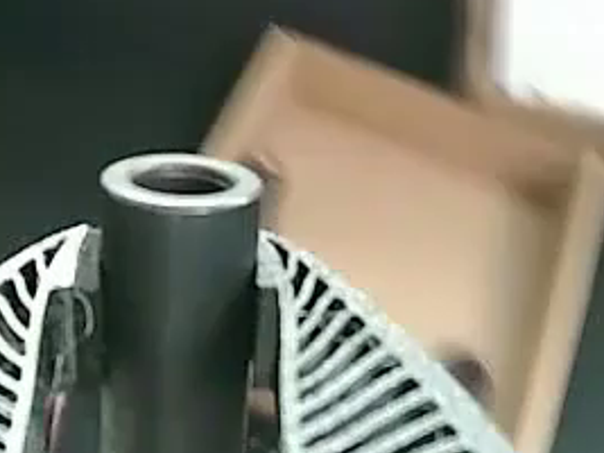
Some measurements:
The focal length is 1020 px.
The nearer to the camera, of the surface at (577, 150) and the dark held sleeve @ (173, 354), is the dark held sleeve @ (173, 354).
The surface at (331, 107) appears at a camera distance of fifty centimetres.
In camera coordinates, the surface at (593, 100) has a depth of forty-seven centimetres.
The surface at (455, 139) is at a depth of forty-nine centimetres.
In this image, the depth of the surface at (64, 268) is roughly thirteen centimetres.
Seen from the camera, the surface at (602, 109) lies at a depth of forty-seven centimetres.
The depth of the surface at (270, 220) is forty-six centimetres.
